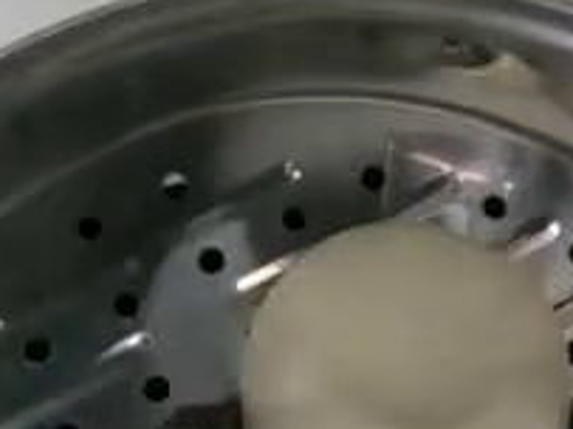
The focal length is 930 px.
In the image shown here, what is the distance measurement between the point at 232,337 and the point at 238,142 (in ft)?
0.171

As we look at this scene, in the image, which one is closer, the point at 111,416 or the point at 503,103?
the point at 503,103

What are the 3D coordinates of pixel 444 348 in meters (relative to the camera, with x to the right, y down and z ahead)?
(0.040, 0.034, 0.230)

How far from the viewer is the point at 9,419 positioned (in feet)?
0.788

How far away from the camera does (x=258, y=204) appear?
0.820 ft

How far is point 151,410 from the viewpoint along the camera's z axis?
0.257m

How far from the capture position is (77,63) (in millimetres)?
182

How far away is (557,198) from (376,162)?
0.164 ft

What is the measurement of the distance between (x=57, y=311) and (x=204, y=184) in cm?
5.0

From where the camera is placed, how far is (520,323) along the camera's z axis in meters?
0.232

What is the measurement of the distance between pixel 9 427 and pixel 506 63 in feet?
0.500

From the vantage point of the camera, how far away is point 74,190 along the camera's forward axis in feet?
0.799

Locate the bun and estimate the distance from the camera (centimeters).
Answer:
[402, 362], 23.0 centimeters

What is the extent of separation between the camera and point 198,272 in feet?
0.813

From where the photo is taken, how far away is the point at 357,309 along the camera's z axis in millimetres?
235

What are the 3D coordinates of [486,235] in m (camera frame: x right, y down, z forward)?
(0.055, 0.006, 0.250)
